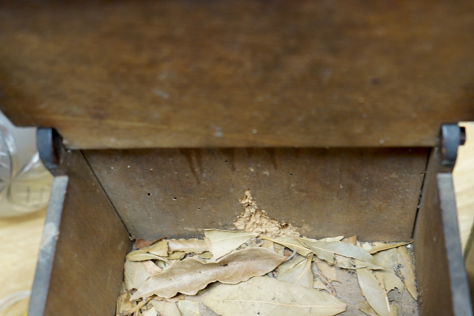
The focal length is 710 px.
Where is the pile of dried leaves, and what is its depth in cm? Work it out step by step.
Position in the image: (260, 279)
Opposite edges: (124, 283), (414, 275)
Apparent size = √((414 − 124)² + (283 − 275)²) = 290 px
Physical size ≈ 18.4 cm
Depth = focal length × physical size ÷ apparent size = 710 × 18.4 ÷ 290 = 45.0 cm
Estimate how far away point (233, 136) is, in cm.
37.7
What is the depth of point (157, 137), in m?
0.377
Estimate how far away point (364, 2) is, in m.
0.305
